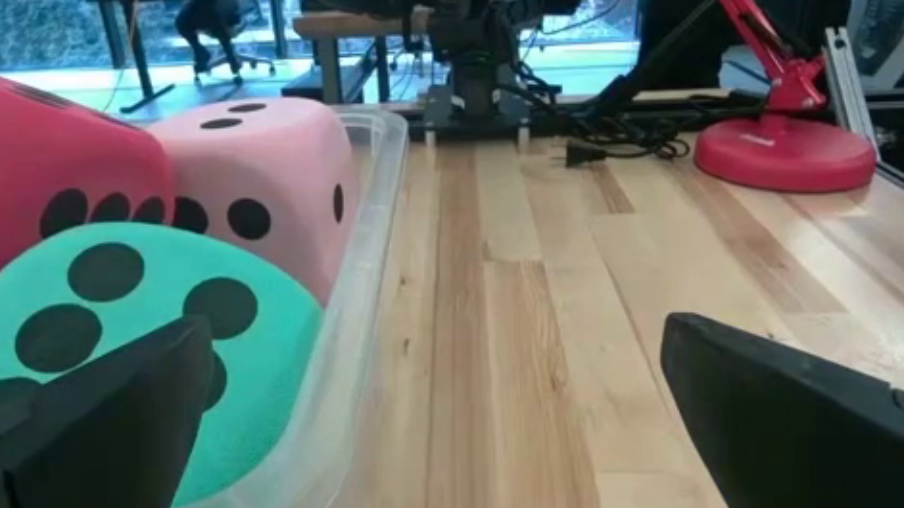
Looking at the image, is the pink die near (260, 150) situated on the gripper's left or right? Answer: left
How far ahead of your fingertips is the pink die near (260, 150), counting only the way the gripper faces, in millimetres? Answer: around 133 millimetres
